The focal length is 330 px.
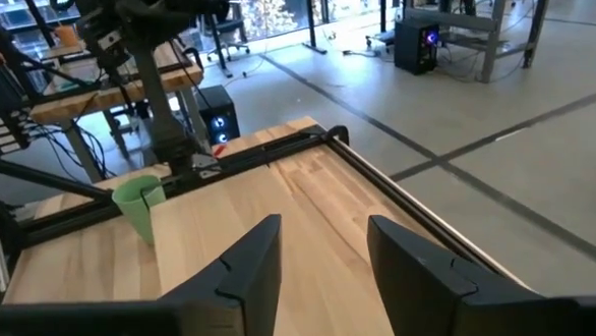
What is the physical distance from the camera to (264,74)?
4.339 meters

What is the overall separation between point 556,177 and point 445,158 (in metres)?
0.656

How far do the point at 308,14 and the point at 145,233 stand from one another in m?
4.821

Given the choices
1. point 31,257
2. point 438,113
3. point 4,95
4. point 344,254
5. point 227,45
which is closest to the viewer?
point 344,254

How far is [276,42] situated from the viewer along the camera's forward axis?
200.20 inches

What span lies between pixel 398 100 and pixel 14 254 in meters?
3.130

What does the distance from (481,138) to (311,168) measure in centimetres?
218.0

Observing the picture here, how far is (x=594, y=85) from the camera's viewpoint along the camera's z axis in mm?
2975

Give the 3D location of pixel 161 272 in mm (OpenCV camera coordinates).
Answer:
(-164, 125, 396)

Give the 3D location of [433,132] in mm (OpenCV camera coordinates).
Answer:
(1094, -283, 2659)

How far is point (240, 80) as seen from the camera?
428.1 cm

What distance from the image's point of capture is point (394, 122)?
113.80 inches

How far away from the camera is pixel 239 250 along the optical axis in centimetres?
7.7

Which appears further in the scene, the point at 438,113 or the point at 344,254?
the point at 438,113

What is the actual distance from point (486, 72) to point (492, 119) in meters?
0.840

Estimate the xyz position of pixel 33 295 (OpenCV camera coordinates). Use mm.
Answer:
(-469, 226, 582)

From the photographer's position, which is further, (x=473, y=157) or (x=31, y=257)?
(x=473, y=157)

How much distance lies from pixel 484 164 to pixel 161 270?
92.19 inches

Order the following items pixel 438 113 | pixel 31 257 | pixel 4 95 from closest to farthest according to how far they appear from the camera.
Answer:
pixel 31 257, pixel 4 95, pixel 438 113

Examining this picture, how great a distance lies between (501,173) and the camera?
213.5 centimetres

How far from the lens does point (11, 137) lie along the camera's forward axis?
1565mm

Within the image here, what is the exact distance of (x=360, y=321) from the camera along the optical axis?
311 millimetres

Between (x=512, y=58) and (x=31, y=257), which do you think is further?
(x=512, y=58)
